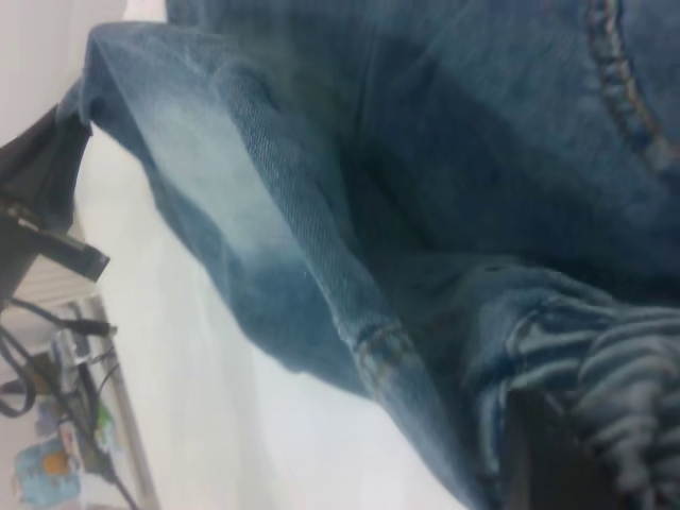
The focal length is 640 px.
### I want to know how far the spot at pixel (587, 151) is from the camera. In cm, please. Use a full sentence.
The spot at pixel (587, 151) is at a depth of 20.0cm.

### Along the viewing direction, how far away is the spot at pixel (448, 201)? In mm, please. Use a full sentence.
The spot at pixel (448, 201) appears at a camera distance of 256mm.

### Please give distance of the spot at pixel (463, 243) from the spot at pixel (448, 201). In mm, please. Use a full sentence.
Measured point to point, the spot at pixel (463, 243) and the spot at pixel (448, 201) are 18mm apart.

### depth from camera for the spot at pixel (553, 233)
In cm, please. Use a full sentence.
The spot at pixel (553, 233) lies at roughly 21.8cm from the camera.

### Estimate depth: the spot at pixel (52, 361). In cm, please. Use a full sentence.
The range from the camera to the spot at pixel (52, 361) is 263.4cm.

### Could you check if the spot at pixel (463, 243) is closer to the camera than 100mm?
No

